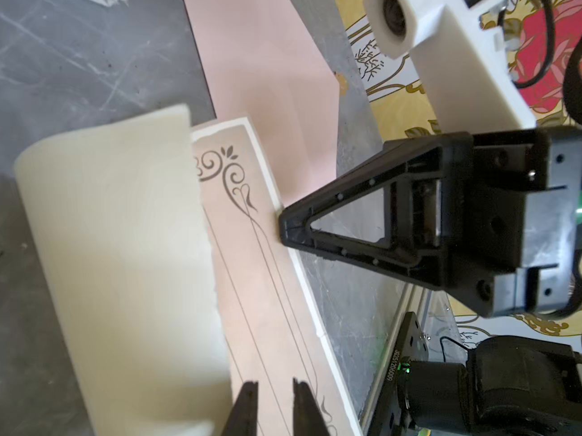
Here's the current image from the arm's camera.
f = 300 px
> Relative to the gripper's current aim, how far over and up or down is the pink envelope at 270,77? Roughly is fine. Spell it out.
left zero centimetres and up eight centimetres
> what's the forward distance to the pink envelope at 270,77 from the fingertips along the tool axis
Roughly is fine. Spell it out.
twenty-four centimetres
